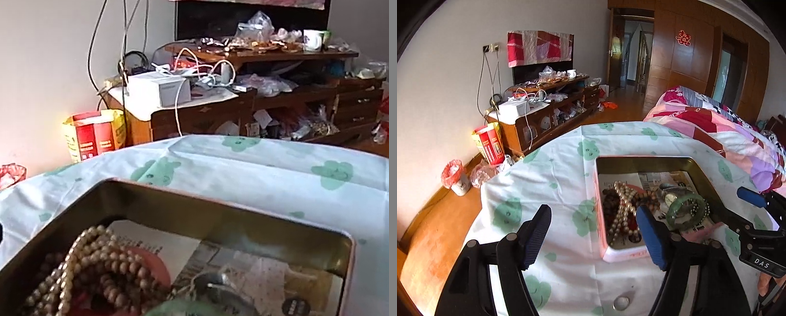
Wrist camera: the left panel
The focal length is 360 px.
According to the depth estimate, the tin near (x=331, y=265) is 0.22 m from the camera.
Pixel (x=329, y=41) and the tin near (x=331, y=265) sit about 1.69 m from each other.
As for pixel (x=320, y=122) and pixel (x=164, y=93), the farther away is pixel (x=320, y=122).
